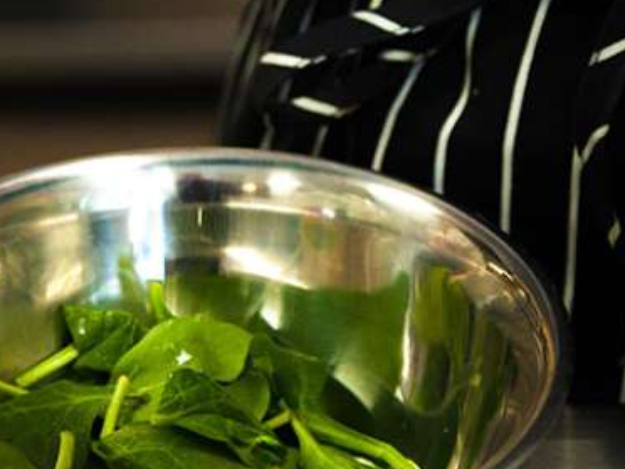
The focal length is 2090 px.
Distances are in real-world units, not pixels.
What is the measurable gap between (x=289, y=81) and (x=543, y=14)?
0.41 ft

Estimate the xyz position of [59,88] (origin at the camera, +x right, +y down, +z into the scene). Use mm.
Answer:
(-280, -162, 2306)

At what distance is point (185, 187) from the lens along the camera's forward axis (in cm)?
81

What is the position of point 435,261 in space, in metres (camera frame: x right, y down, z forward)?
(0.05, 0.01, 0.78)

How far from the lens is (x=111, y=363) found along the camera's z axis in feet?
2.53

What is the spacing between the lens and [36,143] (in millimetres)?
2212

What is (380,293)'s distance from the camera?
0.80 m

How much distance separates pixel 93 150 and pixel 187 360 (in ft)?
4.75

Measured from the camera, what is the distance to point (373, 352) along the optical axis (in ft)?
2.66

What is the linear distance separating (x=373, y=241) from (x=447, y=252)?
3 cm

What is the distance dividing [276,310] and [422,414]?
0.07m

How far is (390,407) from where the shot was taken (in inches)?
31.6

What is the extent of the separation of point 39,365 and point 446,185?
0.27 meters

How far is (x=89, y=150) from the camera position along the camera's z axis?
2.18m

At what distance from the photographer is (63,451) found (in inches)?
28.1

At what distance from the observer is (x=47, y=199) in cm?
80

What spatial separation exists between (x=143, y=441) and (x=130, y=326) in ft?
0.33

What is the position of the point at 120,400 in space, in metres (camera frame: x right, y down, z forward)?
(-0.07, 0.06, 0.73)
